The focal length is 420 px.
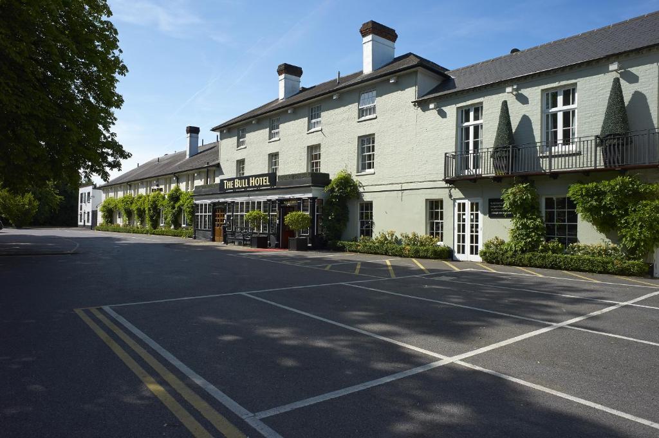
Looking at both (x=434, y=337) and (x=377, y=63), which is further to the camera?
(x=377, y=63)

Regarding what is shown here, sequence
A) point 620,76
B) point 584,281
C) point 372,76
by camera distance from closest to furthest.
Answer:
point 584,281, point 620,76, point 372,76

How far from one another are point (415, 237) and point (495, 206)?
389 cm

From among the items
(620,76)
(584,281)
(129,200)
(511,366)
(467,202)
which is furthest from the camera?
(129,200)

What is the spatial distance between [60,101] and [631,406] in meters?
16.9

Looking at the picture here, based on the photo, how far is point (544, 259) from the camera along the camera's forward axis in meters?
14.7

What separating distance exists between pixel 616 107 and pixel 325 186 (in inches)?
533

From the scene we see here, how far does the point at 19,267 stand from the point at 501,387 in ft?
48.2

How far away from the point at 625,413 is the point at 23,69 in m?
16.4

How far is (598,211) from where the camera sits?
13531 millimetres

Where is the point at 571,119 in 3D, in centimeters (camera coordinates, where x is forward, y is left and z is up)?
(1532, -876, 361)

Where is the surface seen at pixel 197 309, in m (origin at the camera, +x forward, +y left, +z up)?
(7.66, 2.38, -1.63)

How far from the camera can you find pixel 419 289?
1023 centimetres

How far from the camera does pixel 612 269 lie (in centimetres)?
1312

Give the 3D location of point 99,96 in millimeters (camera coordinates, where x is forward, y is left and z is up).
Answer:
(16031, 8706, 4651)

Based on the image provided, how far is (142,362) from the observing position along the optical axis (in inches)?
189

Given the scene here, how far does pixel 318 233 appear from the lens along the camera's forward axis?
23.1 metres

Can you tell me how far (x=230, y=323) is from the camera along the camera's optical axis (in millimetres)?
6633

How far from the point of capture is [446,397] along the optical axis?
3.99 meters

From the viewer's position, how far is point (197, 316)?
23.4 ft

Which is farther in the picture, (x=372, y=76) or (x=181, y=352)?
(x=372, y=76)

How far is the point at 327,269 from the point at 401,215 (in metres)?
7.19

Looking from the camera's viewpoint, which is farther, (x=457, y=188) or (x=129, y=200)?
(x=129, y=200)
